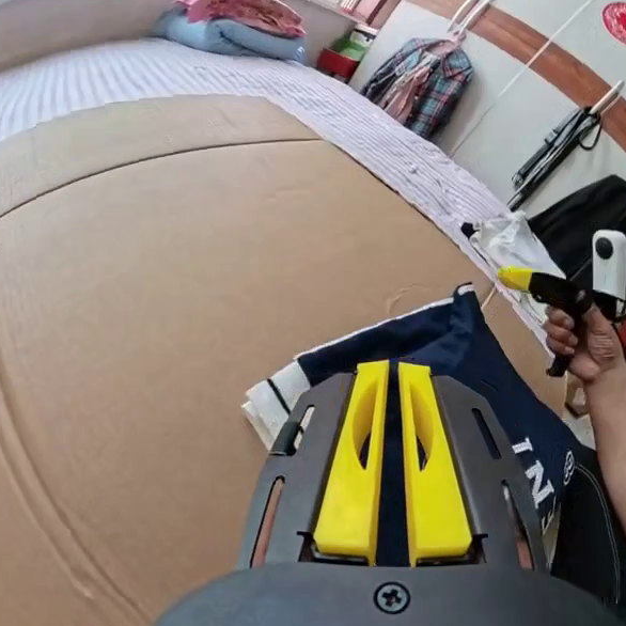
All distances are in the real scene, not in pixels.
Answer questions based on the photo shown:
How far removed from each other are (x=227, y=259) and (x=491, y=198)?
45.53 inches

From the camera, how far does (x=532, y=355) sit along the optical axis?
490 millimetres

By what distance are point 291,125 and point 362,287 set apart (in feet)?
1.827

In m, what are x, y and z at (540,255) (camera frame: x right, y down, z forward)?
(0.707, -0.216, 0.778)

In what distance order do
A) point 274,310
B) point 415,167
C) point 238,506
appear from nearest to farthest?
point 238,506
point 274,310
point 415,167

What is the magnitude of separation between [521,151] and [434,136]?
58.5 cm

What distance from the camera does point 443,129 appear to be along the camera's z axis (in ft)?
5.721

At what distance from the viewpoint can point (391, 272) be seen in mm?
450

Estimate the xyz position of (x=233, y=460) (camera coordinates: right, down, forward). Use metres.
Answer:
(-0.070, 0.116, 0.225)

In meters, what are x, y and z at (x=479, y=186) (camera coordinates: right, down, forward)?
(0.668, -0.570, 1.104)

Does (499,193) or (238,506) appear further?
(499,193)

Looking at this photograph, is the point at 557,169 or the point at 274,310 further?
the point at 557,169

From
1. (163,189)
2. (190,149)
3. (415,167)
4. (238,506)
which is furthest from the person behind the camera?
(415,167)

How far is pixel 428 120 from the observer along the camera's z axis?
1693mm

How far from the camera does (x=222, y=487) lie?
20.9cm

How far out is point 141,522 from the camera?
17.3cm

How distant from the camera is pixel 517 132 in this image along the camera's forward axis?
57.84 inches

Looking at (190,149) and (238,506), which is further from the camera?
(190,149)

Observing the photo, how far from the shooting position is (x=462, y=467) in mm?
66

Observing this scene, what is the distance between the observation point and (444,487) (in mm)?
63

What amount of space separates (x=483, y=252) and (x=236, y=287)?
2.049 ft

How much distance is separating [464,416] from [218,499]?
0.204 m

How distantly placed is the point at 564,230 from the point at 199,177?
187.3 centimetres
